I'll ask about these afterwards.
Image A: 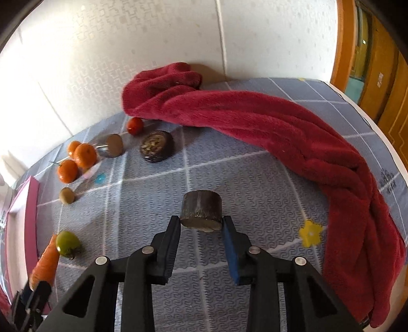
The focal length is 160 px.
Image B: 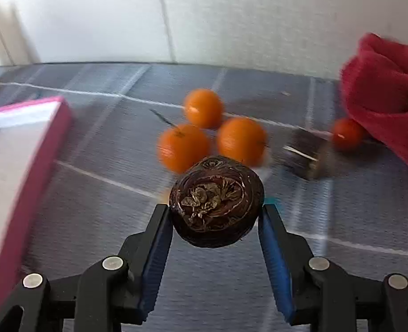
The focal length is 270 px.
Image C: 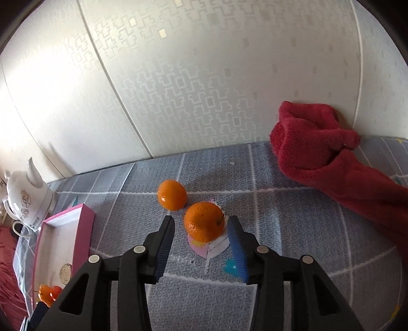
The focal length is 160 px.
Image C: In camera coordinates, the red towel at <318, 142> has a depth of 4.5in.
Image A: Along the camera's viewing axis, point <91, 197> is 6.7in out.
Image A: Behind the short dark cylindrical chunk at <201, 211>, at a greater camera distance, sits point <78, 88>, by 4.5in.
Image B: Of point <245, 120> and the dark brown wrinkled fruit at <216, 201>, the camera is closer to the dark brown wrinkled fruit at <216, 201>.
